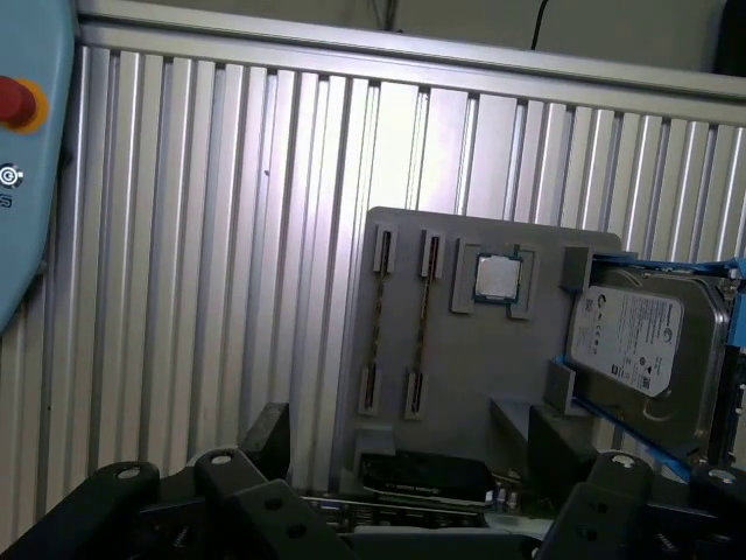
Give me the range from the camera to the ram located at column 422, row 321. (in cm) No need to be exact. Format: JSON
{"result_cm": 36}
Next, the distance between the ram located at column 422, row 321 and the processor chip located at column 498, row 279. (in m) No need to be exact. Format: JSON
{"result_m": 0.07}
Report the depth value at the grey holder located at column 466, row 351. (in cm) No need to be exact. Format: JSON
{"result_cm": 37}
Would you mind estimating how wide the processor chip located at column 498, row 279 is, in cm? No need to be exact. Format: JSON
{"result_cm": 3}
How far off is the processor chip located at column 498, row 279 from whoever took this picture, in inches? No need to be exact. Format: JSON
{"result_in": 14}
